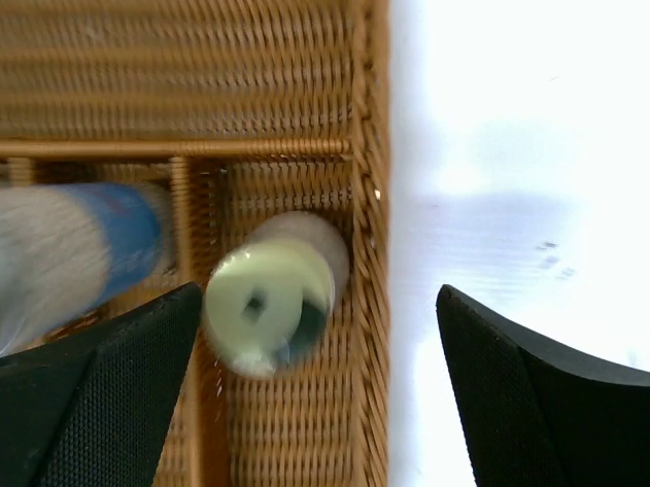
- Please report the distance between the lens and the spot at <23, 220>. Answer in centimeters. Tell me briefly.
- 13.6 centimetres.
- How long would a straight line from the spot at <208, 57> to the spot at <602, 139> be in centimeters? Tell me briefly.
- Approximately 24.5 centimetres.
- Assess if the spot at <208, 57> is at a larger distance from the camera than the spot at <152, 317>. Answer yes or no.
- Yes.
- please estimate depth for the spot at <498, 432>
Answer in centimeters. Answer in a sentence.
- That's 9.2 centimetres.
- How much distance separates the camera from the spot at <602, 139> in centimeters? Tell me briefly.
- Somewhere near 24.3 centimetres.
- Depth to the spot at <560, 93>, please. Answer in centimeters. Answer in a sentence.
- Its depth is about 24.1 centimetres.
